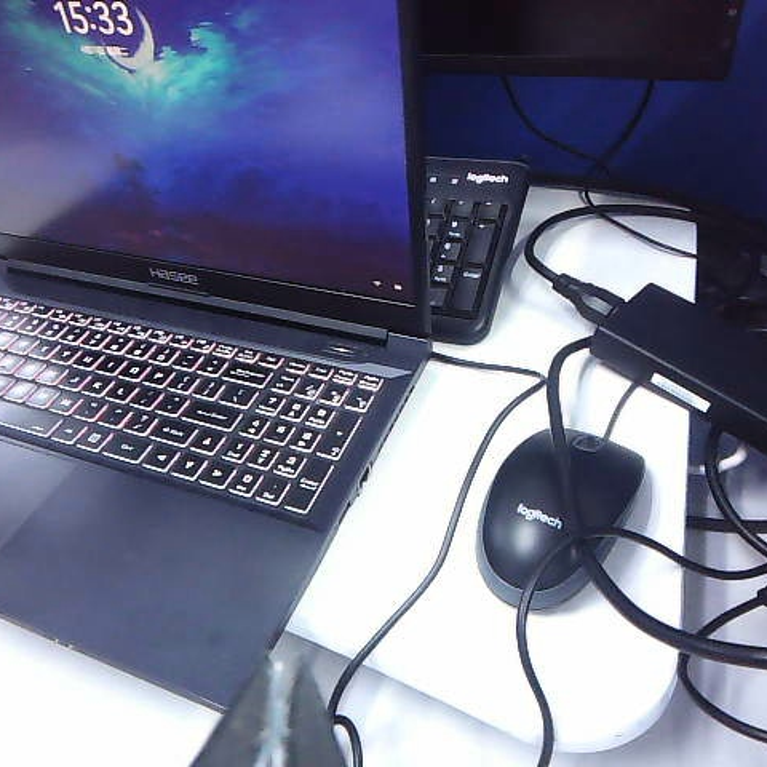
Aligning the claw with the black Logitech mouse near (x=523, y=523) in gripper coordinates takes 8 centimetres right and 14 centimetres down.
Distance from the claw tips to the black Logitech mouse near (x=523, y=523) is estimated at 24 centimetres.
